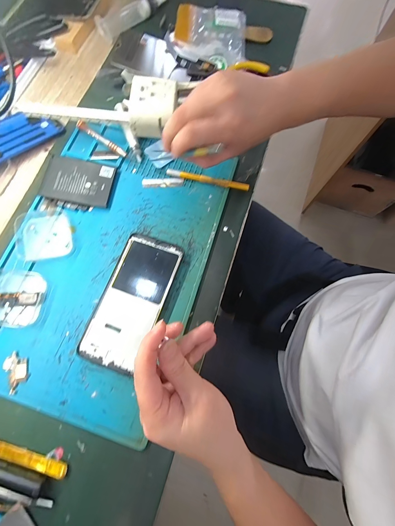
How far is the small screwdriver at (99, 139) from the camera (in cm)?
35.6
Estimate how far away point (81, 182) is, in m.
0.33
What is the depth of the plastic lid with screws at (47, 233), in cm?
31.0
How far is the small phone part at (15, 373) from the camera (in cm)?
27.2
